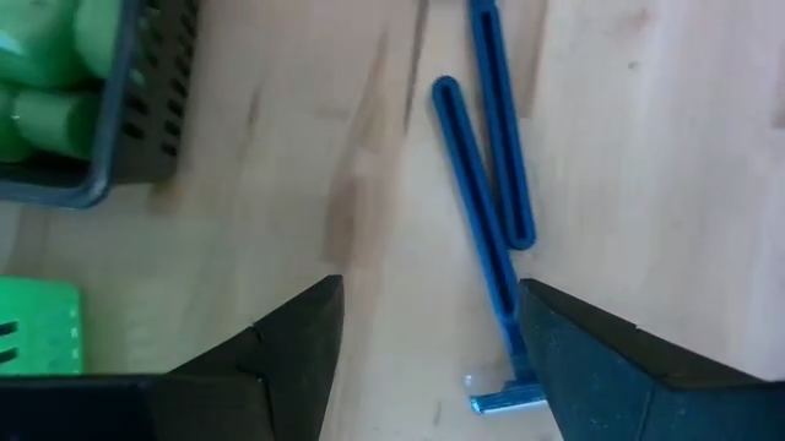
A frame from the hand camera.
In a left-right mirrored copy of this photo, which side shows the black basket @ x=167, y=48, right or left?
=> right
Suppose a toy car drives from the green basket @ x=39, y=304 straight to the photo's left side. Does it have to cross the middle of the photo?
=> no
